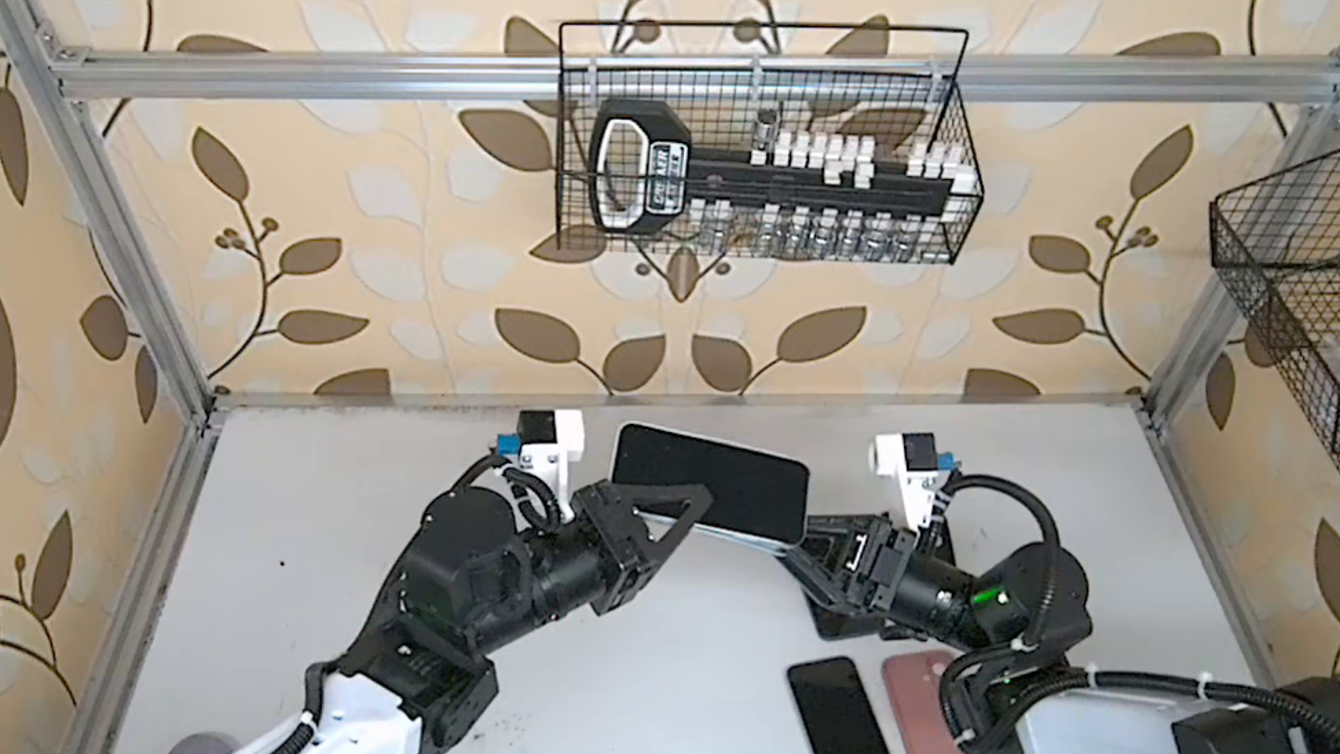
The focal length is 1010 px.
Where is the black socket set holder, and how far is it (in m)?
(644, 176), 0.852 m
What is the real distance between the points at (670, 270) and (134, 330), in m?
0.608
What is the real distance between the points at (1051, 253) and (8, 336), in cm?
104.9
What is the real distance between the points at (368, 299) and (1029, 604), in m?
0.793
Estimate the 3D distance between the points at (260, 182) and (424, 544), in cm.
63.4
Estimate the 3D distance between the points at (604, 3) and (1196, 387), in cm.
82.2
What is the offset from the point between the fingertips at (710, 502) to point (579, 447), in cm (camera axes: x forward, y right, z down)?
-1.1, -9.4, -3.9
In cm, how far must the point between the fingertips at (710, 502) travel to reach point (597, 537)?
10.7
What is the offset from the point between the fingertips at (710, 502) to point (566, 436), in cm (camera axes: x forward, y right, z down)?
-1.7, -10.3, -4.6
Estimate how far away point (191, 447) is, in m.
1.249
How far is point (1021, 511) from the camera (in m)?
0.696
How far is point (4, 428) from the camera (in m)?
0.905
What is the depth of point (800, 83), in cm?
92.1
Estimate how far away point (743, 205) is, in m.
0.860
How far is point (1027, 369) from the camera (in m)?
1.231
